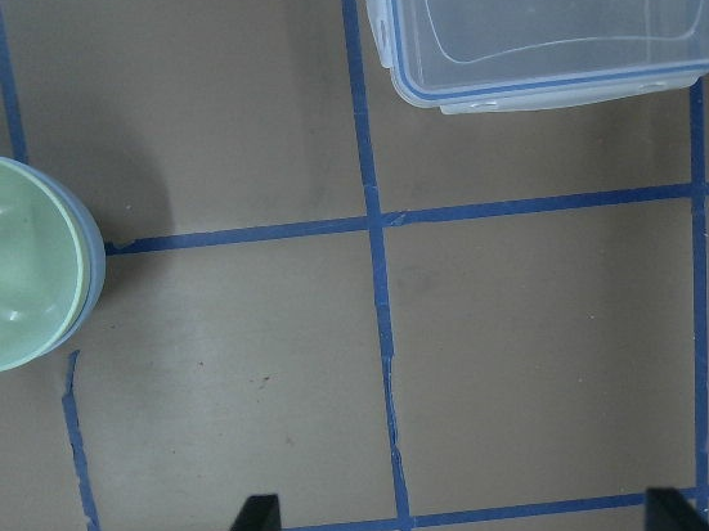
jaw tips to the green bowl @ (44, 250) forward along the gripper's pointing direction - 26 centimetres.
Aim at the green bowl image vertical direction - Up.
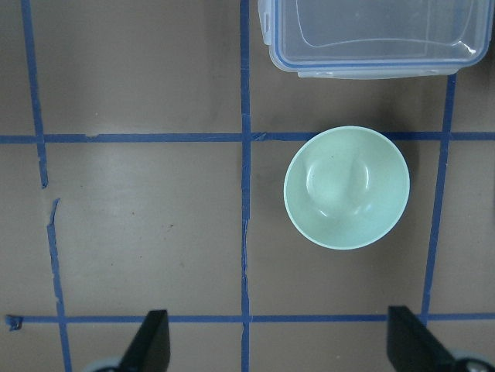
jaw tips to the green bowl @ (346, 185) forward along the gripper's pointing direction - 28 centimetres.
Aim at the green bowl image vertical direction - Up.
